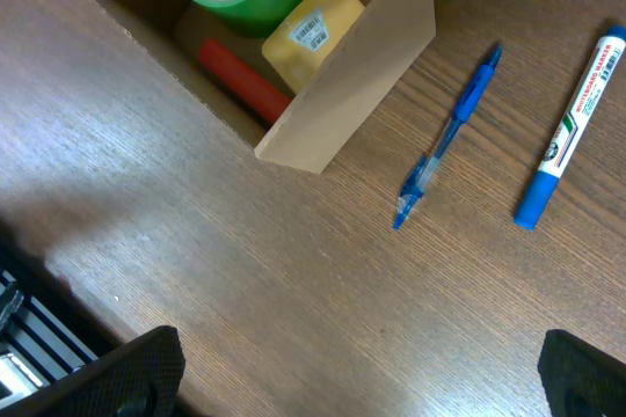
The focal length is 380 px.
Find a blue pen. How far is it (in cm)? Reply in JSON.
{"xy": [414, 189], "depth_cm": 27.0}
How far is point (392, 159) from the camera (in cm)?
28.1
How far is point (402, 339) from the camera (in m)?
0.279
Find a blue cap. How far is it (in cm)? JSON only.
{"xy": [543, 187], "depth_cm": 24.5}
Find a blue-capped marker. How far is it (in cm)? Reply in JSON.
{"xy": [612, 44], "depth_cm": 23.5}
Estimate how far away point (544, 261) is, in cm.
25.7
